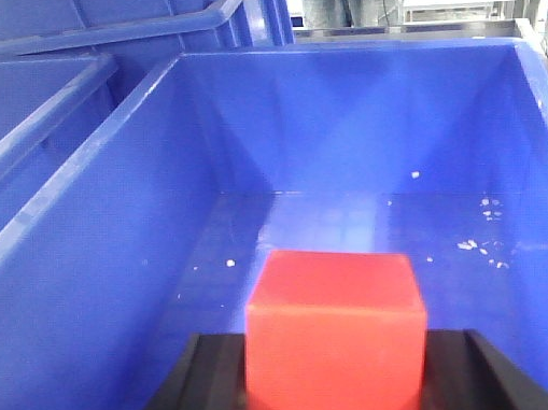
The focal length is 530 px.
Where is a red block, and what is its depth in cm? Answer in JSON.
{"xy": [336, 350], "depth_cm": 10.5}
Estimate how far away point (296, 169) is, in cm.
58.9
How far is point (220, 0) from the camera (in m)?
0.547
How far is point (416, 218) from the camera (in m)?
0.554
